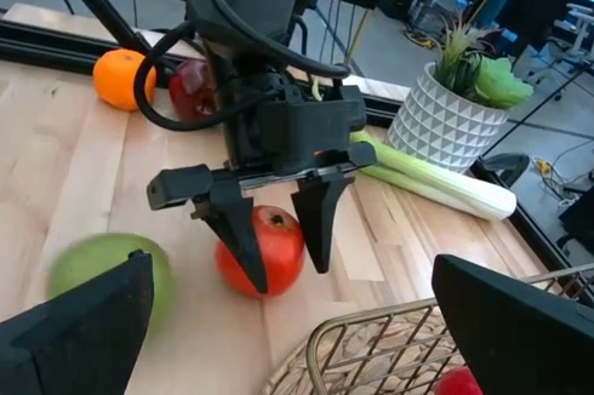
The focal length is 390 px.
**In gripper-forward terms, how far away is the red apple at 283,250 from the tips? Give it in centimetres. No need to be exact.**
approximately 18 centimetres

